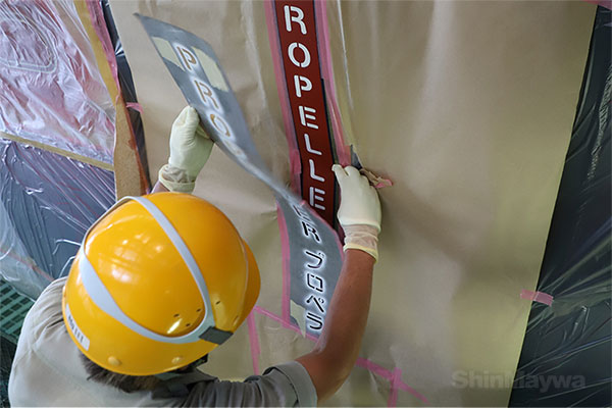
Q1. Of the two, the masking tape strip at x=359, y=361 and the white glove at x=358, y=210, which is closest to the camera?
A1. white glove

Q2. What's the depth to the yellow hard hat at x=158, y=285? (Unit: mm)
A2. 1087

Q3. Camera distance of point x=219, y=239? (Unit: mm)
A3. 1132

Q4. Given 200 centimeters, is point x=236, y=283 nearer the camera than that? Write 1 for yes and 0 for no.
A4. 1

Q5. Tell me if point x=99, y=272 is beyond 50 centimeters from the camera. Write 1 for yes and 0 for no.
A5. 1

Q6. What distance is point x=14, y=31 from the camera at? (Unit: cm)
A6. 158.2

